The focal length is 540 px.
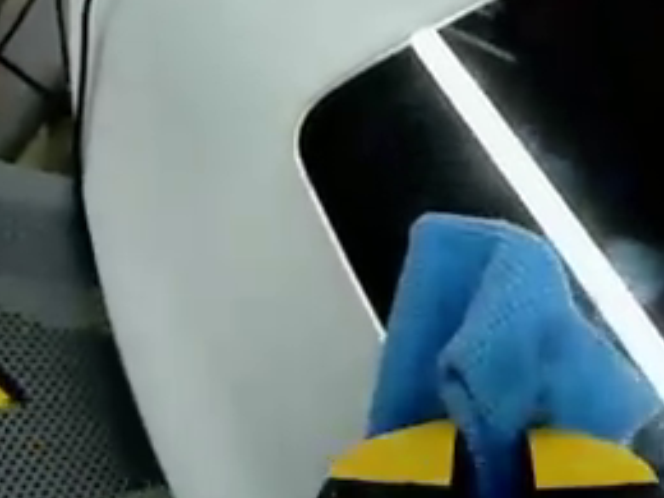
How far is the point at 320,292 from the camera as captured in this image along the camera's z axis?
0.17 m

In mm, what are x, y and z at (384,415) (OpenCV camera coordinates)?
(11, 40, 126)

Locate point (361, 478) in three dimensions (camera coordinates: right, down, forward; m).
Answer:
(0.003, 0.039, 0.086)

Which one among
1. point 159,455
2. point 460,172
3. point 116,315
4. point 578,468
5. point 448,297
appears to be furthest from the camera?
point 116,315

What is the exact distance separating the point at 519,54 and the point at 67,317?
197 mm

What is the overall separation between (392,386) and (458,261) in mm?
34

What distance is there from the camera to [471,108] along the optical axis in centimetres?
15.7

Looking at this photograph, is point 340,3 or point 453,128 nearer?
point 453,128

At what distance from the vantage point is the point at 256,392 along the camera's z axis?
165mm

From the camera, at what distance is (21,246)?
0.646ft

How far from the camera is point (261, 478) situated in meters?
0.16

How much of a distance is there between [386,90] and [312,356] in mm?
87

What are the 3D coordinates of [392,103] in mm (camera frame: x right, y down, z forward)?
(19, -46, 168)

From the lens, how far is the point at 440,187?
0.505 ft

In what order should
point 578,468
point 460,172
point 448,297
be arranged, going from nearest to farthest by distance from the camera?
point 578,468, point 448,297, point 460,172

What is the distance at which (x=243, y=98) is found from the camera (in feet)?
0.65

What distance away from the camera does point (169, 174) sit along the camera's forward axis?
0.661 ft

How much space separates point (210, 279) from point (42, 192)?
9.7 centimetres

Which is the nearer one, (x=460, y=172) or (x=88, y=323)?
(x=460, y=172)

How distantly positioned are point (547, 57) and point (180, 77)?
5.83 inches

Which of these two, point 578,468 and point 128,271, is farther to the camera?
point 128,271

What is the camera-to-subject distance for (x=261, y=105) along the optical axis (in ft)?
0.63

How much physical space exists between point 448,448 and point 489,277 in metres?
0.04
